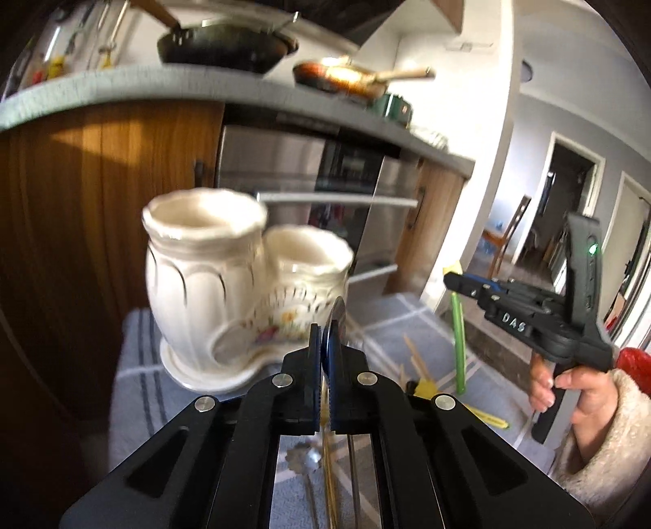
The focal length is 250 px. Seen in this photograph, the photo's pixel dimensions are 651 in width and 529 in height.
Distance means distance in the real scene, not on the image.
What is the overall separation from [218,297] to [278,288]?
0.172 feet

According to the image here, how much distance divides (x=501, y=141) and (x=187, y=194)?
120.5cm

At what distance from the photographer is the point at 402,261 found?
2.940 feet

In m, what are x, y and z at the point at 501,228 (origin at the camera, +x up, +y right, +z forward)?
(0.544, 2.377, 2.762)

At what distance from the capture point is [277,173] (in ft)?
1.358

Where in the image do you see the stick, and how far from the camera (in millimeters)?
[460, 338], 216 millimeters

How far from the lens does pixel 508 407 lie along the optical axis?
216mm

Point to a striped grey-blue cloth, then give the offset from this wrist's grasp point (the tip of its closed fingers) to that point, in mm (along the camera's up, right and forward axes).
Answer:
[138,390], offset (-75, -169, 28)

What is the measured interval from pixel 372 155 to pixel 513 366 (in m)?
1.317

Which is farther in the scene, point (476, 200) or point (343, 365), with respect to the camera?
point (476, 200)

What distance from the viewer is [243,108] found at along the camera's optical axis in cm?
32.7

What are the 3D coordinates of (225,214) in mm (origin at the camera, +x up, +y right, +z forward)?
(42, -77, 178)

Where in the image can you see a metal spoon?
(338, 311)

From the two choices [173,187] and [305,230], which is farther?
[173,187]

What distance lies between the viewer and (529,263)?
3.071 m

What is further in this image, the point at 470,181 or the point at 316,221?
the point at 470,181

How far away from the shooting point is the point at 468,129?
2.860 ft

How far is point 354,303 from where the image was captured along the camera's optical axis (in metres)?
0.360

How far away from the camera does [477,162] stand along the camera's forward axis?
887mm

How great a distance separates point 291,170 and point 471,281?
1.163 ft
